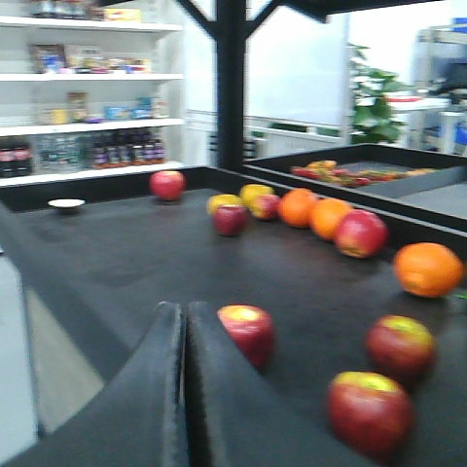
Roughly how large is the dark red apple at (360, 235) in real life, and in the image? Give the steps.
True size ≈ 9.6 cm
Opposite edges: (354, 256), (369, 211)
Size in pixels = √((369 − 354)² + (256 − 211)²) = 47 px
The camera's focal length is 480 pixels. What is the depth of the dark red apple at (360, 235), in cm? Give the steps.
Depth = focal length × true size ÷ size in pixels = 480 × 9.6 ÷ 47 = 98.0 cm
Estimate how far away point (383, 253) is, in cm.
102.0
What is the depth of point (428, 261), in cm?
79.1
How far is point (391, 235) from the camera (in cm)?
104.7
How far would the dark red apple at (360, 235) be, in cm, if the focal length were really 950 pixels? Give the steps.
Depth = focal length × true size ÷ size in pixels = 950 × 9.6 ÷ 47 = 194.0 cm
